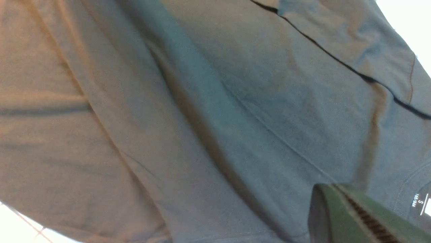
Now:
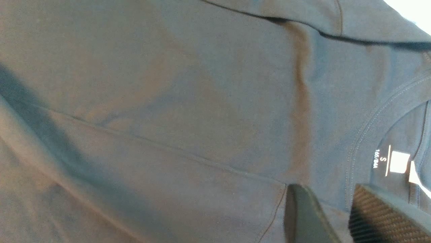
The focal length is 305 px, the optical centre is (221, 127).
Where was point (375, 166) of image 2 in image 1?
[413, 205]
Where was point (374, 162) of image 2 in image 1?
[413, 202]
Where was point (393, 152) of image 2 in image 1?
[429, 199]
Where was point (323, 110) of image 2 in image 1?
[385, 149]
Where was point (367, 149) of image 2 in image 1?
[410, 190]
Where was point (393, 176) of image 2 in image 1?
[426, 217]
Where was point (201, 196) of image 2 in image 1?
[286, 174]
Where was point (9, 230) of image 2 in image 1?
[152, 143]
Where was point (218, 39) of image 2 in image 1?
[325, 77]
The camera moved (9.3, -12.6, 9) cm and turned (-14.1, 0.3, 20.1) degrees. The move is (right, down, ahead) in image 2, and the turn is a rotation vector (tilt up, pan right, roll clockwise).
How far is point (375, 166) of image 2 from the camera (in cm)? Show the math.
In image 1: (413, 205)
Lens distortion: small
Without the rotation = (413, 205) rotated by (14.1, -0.3, -20.1) degrees = (412, 61)
Shift in y = 61 - 166 = -105 px
Pixels from centre = 61 - 127 = -66 px
Depth = (focal length * move down - pixels from centre * move ahead) / shift = (305 * (-12.6) - (-66) * 9) / (-105) = (-3843 - (-594)) / (-105) = -3249 / (-105) = 30.9 cm
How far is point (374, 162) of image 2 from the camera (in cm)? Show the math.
In image 1: (413, 202)
Lens distortion: small
Without the rotation = (413, 202) rotated by (14.1, -0.3, -20.1) degrees = (411, 58)
Shift in y = 58 - 162 = -104 px
Pixels from centre = 58 - 127 = -69 px
Depth = (focal length * move down - pixels from centre * move ahead) / shift = (305 * (-12.6) - (-69) * 9) / (-104) = (-3843 - (-621)) / (-104) = -3222 / (-104) = 31.0 cm
